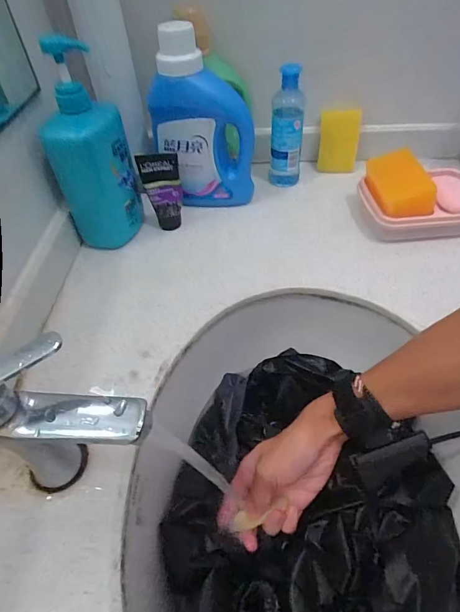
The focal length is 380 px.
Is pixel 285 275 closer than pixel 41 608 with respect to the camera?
No

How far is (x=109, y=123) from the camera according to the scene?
451 millimetres

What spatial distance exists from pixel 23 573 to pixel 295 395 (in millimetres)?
318

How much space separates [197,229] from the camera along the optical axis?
0.547 metres

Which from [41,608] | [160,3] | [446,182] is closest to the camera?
[41,608]

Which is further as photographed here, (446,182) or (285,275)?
(446,182)

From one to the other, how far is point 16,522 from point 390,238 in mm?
509

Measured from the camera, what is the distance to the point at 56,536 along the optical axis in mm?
299

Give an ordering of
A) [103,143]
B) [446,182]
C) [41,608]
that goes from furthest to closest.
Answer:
[446,182]
[103,143]
[41,608]

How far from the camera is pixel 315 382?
18.67 inches

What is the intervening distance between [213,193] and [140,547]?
451 millimetres

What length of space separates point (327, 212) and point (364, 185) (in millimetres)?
63

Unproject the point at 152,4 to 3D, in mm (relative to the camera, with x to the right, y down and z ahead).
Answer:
(-99, -388, 484)

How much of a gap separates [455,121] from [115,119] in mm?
545

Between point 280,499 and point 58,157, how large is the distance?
44.5 centimetres

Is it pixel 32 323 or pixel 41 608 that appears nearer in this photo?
pixel 41 608

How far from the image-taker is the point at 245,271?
0.484m

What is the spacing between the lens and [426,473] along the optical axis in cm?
36.2

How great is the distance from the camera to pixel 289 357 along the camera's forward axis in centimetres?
49.5

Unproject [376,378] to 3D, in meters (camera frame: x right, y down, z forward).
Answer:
(0.128, 0.064, 0.331)

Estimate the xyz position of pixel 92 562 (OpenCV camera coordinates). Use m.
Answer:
(-0.103, 0.194, 0.285)

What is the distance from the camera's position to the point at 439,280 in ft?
1.495

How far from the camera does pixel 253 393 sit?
0.484 meters
